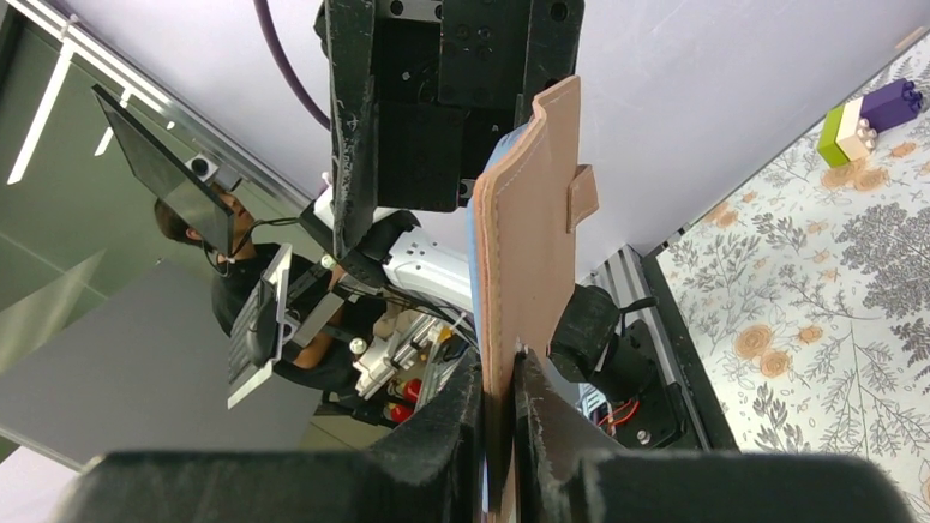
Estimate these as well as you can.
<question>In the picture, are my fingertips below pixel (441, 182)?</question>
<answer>Yes.</answer>
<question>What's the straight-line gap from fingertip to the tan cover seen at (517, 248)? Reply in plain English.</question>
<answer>Straight-line range from the fingertips to the tan cover: 1.7 inches.</answer>
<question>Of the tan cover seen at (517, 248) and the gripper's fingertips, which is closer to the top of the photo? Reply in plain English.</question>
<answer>The tan cover seen at (517, 248) is closer to the top edge than the gripper's fingertips.</answer>
